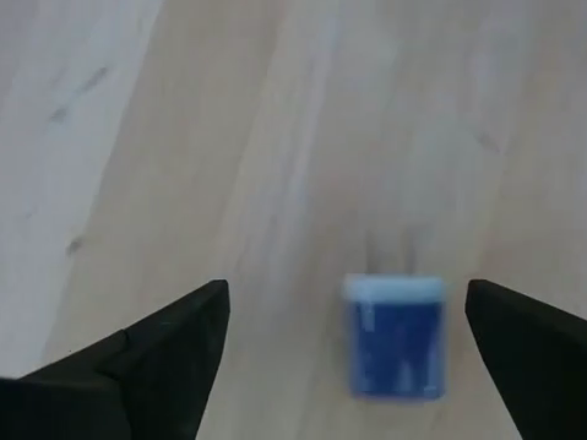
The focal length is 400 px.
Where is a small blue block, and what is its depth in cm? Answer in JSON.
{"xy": [396, 338], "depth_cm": 10.9}
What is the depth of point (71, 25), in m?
0.149
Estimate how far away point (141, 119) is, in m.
0.145
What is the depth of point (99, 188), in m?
0.143
